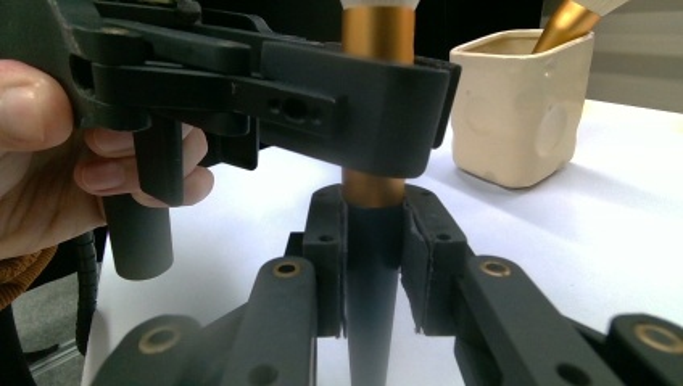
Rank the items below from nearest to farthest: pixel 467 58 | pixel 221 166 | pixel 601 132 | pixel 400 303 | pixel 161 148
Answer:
pixel 161 148
pixel 400 303
pixel 467 58
pixel 601 132
pixel 221 166

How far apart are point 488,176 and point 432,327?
0.244 meters

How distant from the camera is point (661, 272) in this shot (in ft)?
0.636

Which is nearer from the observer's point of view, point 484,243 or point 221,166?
point 484,243

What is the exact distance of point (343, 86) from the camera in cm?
6.6

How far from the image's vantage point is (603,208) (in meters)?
0.248

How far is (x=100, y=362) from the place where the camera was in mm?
214

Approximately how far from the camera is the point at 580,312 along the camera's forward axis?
0.182 meters

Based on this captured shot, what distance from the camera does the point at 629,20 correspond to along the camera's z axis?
1.163m

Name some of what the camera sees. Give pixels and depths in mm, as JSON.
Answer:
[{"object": "dark tapered handle", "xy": [371, 290], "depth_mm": 84}, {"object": "ferrule", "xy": [376, 31], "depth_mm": 67}, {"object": "cream cup", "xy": [519, 103], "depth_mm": 242}]

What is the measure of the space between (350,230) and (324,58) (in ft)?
0.122

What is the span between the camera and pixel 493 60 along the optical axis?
0.786 ft

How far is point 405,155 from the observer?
0.070m

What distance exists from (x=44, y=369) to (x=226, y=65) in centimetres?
150.7

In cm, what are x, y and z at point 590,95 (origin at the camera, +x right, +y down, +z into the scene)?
(97.2, -37.9, 135.3)

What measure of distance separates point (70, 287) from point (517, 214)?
1783 millimetres

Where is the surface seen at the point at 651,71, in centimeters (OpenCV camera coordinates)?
(104.3, -40.7, 116.8)
